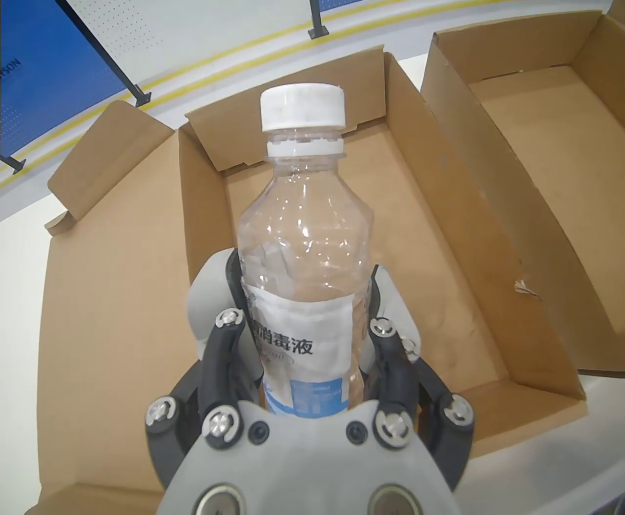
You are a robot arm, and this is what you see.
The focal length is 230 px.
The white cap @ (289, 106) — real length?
33 millimetres.
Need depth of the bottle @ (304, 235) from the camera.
90 millimetres.
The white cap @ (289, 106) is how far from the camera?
84 millimetres.
